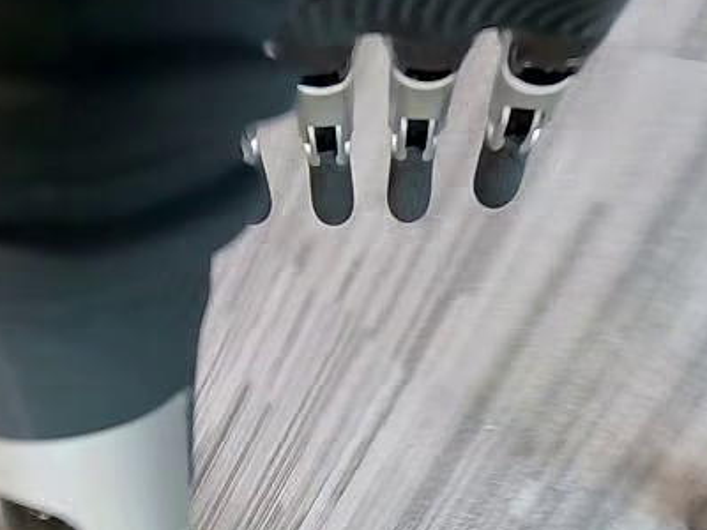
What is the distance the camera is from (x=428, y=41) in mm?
81

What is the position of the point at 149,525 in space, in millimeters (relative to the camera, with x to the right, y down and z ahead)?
(-25, 32, 64)

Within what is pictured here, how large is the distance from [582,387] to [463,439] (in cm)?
14.6

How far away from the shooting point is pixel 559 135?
2.273 feet

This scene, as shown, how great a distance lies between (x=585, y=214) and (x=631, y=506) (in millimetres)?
309

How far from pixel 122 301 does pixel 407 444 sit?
2.312 ft

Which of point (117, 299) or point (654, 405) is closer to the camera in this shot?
point (117, 299)

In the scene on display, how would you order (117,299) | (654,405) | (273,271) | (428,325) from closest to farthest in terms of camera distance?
(117,299), (654,405), (428,325), (273,271)

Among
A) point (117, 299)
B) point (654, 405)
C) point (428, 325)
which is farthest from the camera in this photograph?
point (428, 325)

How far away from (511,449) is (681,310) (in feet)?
0.73

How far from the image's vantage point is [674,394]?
1.874 ft

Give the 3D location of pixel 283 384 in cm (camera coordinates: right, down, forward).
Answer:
(-10.8, 18.6, 84.7)

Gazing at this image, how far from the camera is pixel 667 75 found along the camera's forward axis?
643 mm

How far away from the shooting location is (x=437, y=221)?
0.76 meters

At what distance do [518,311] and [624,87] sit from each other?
0.26 m

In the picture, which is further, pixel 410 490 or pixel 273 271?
pixel 273 271

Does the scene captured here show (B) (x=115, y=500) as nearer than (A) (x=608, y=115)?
Yes

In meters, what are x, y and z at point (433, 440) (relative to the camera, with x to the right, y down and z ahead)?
(0.101, 0.220, 0.691)

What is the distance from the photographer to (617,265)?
0.62 metres

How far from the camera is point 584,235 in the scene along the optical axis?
65.2 centimetres

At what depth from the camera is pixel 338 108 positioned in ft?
0.50

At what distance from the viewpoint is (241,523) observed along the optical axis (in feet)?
2.73

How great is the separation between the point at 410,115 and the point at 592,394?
1.761 ft
